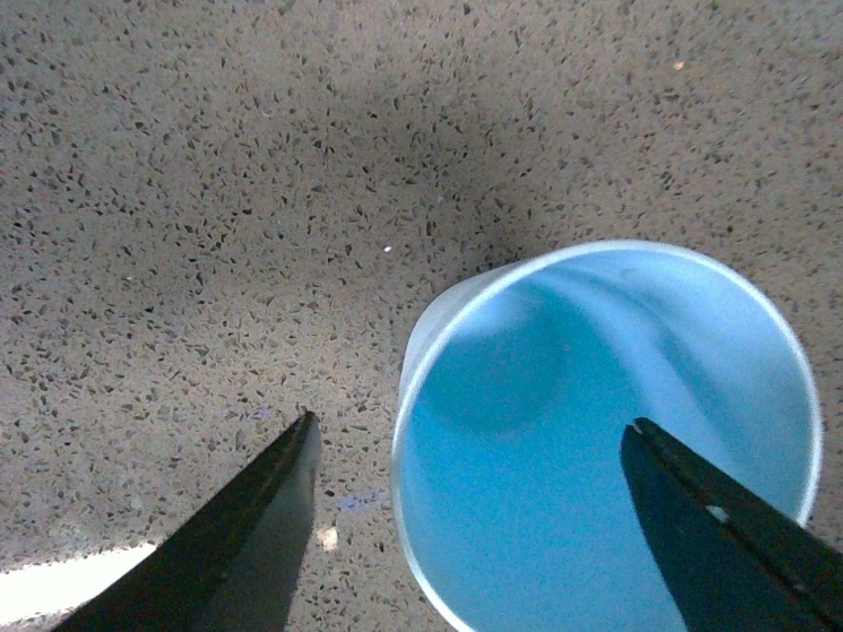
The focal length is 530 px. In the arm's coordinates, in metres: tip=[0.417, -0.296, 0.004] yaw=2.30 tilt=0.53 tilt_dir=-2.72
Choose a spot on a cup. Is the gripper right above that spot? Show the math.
Cup: pixel (534, 361)
Going straight down, the gripper lands at: (409, 386)
Offset right in the image ≈ 0.039 m
Offset up in the image ≈ 0.009 m
Image right, in the arm's axes = (cos(yaw), sin(yaw)) = (cos(2.30), sin(2.30)) = (-0.666, 0.746)
Image up, in the arm's axes = (-sin(yaw), cos(yaw)) = (-0.746, -0.666)
Move = offset right * image right + offset up * image up = 0.039 * (-0.666, 0.746) + 0.009 * (-0.746, -0.666) = (-0.033, 0.023) m
Target = tip + move = (0.417, -0.296) + (-0.033, 0.023) = (0.384, -0.273) m
Distance to move = sqrt((-0.033)^2 + 0.023^2) = 0.040 m
Lined up (within 0.02 m)? 0.040 >= 0.02, so no
